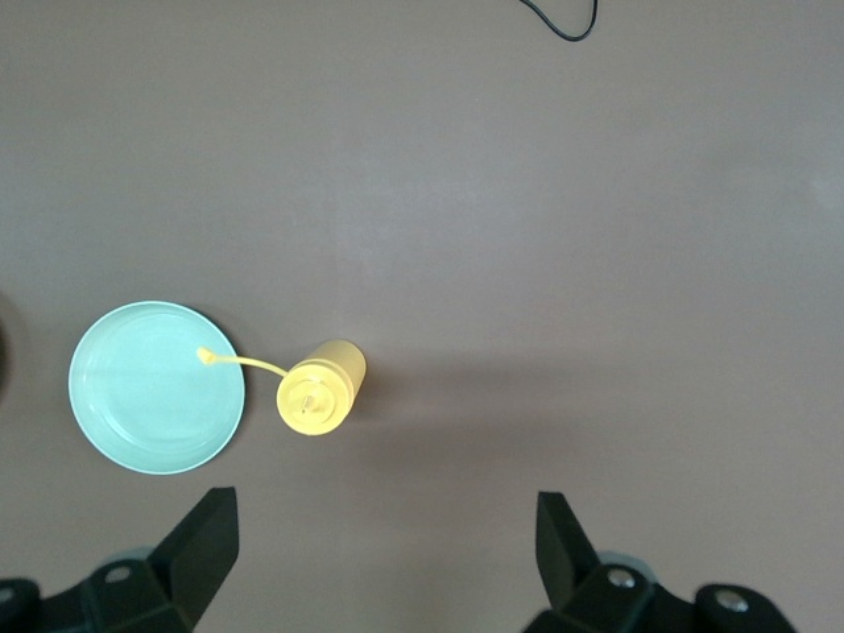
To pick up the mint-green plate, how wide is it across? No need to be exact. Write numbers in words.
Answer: twenty centimetres
